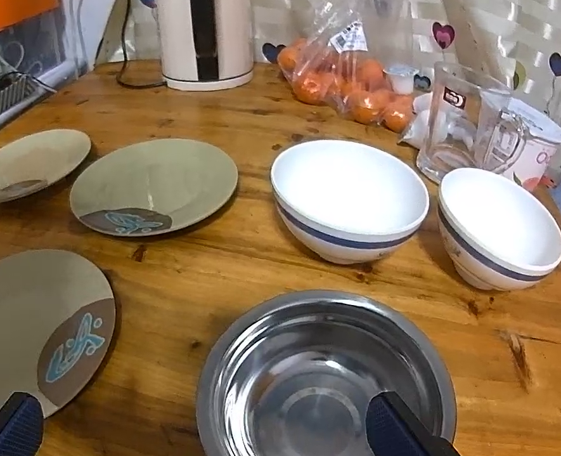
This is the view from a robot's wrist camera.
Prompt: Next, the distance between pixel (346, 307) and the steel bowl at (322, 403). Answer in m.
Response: 0.055 m

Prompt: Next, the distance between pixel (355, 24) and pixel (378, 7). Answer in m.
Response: 0.047 m

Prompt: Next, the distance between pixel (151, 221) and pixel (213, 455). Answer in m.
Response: 0.194 m

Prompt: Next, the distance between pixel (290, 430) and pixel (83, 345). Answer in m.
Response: 0.133 m

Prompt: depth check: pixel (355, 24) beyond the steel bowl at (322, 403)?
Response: Yes.

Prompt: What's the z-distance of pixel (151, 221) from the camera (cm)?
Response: I'd say 29.0 cm.

